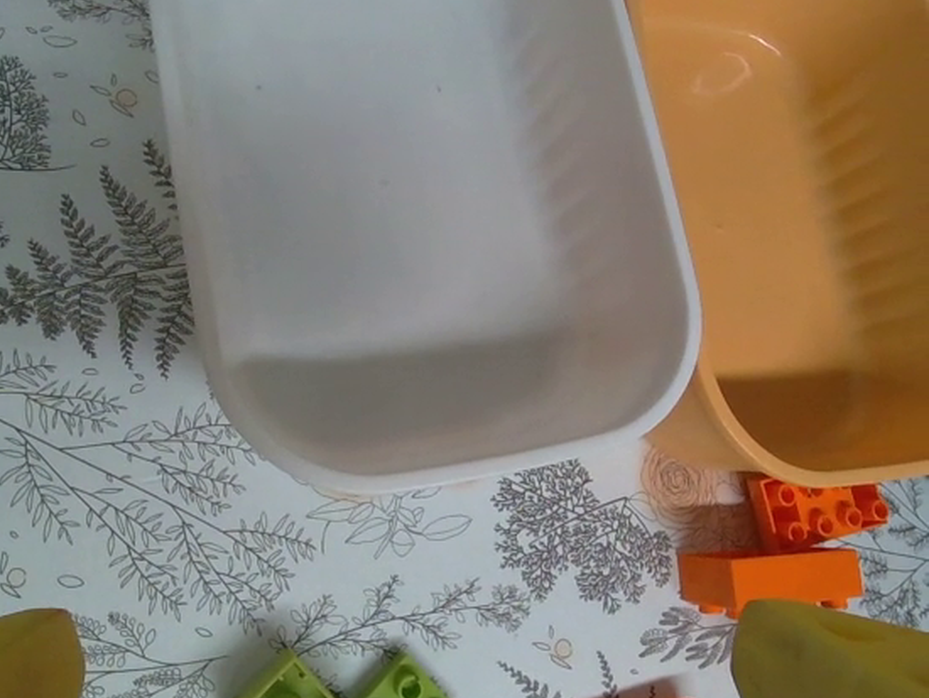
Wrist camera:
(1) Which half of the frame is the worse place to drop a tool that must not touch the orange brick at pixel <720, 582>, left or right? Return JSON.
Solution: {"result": "right"}
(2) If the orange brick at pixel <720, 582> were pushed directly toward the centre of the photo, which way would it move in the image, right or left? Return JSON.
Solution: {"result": "left"}
